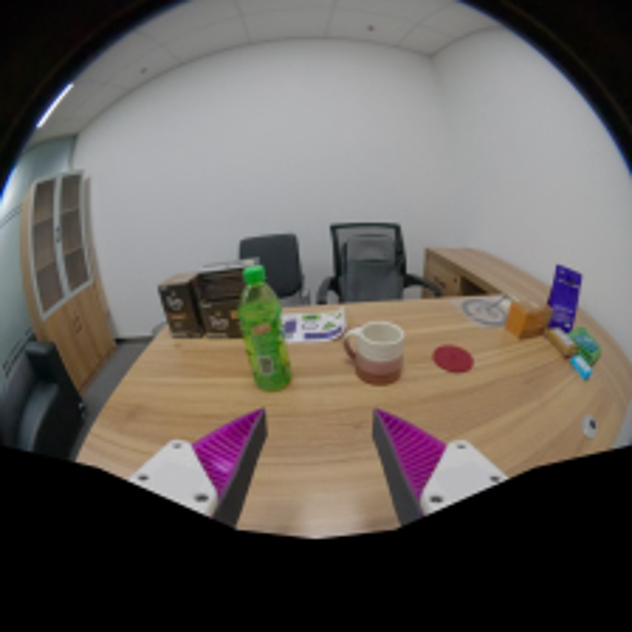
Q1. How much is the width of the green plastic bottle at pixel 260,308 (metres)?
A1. Close to 0.054 m.

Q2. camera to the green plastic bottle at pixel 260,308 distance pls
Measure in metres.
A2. 0.336 m.

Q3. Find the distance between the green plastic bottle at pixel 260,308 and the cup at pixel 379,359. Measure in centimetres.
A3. ~19.5 cm

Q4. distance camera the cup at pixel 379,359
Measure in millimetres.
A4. The cup at pixel 379,359 sits about 372 mm away.

